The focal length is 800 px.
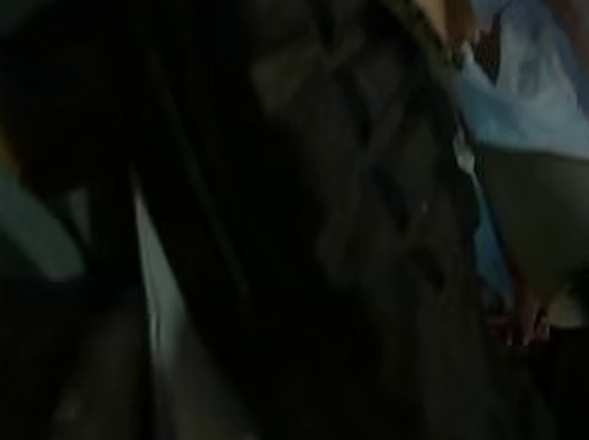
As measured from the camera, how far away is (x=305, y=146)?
96 mm

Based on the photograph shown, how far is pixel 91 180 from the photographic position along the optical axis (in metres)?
0.107

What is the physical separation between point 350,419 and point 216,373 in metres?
0.021

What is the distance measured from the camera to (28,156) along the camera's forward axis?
0.105 metres

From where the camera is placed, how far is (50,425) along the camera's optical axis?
0.227ft

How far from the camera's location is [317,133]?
0.099 m

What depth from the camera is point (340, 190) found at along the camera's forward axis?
0.325 feet

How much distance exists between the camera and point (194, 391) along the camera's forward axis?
111 mm

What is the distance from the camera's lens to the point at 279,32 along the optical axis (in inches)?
3.91

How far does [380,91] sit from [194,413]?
2.03 inches

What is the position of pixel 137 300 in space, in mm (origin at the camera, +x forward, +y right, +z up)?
(94, -18, -9)

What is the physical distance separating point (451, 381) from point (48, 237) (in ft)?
0.182

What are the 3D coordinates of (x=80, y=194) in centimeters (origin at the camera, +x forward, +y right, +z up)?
(10.7, -2.9, 0.3)

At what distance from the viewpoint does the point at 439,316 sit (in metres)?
0.109

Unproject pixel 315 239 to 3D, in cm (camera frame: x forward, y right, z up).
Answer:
(9.6, 0.2, -0.2)
